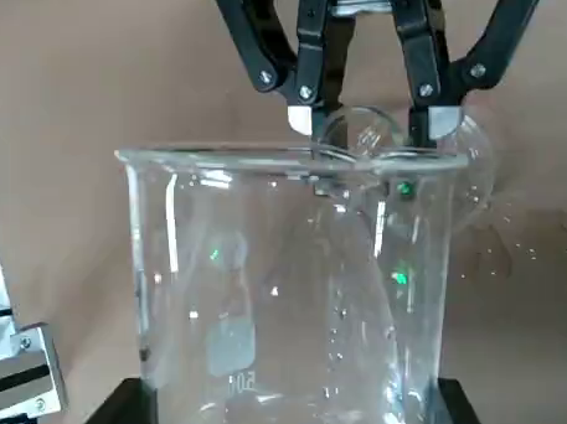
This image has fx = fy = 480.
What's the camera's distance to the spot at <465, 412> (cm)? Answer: 11.3 cm
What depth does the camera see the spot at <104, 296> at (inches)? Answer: 17.3 in
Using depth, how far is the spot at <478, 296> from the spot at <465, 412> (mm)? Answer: 226 mm
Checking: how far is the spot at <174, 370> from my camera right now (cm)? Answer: 15.3 cm
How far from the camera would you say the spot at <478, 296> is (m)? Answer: 0.320 m
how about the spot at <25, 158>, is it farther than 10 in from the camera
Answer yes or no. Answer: Yes
